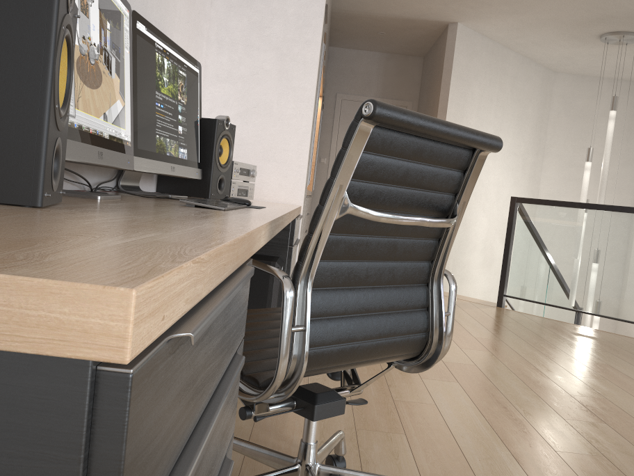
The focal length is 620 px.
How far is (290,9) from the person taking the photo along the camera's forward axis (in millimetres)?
3268

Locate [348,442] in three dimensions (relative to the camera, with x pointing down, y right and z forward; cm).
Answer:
(69, 11, 208)

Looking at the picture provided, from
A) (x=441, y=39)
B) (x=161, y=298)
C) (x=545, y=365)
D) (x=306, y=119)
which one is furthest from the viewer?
(x=441, y=39)

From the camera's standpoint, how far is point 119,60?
1611 mm

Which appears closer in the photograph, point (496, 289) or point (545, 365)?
point (545, 365)

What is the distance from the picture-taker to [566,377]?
3.29 m

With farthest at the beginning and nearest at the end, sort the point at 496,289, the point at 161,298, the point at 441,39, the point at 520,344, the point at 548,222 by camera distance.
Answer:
the point at 496,289 > the point at 441,39 > the point at 548,222 > the point at 520,344 > the point at 161,298

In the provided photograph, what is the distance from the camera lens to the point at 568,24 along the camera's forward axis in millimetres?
5853

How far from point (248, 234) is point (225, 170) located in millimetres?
1822

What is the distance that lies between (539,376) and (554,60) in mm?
5128

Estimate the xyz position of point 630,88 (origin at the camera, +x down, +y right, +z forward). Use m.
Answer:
(-1.90, 3.98, 7.79)

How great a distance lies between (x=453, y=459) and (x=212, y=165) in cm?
143

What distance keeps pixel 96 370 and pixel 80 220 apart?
446 mm

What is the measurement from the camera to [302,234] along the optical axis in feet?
14.2

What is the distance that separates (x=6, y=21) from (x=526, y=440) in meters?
2.15

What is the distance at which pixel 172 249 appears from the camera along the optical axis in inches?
21.5

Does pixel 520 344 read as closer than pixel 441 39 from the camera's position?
Yes

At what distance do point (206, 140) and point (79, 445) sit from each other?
2262mm

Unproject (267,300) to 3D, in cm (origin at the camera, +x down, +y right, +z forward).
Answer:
(25, -20, 251)

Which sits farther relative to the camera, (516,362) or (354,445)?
(516,362)

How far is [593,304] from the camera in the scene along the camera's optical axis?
500 centimetres

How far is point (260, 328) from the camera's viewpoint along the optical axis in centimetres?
156

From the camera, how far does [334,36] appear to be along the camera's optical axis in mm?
7264
